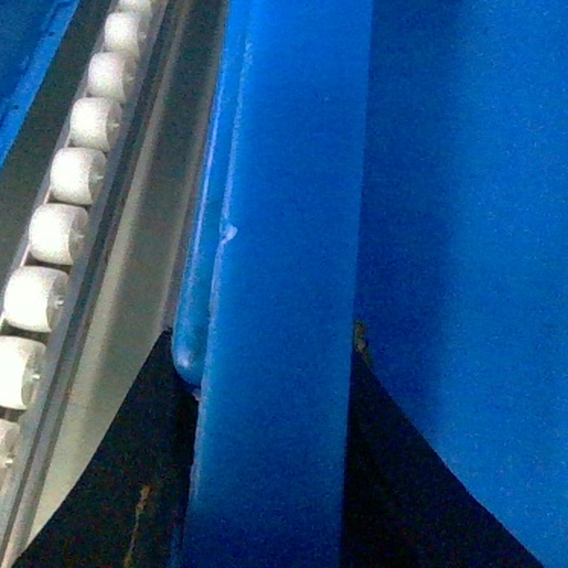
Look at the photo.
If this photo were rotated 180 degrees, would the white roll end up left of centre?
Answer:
no
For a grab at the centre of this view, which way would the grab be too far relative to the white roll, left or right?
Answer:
right
